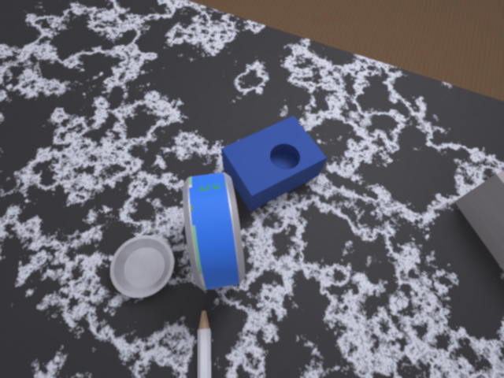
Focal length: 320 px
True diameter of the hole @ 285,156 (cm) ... 2.7 centimeters
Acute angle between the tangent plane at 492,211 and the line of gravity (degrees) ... 0°
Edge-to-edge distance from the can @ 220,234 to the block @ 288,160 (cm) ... 1.2 centimeters
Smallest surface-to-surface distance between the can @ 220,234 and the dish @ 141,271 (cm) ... 2.0 centimeters
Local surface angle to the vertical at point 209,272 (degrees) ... 31°
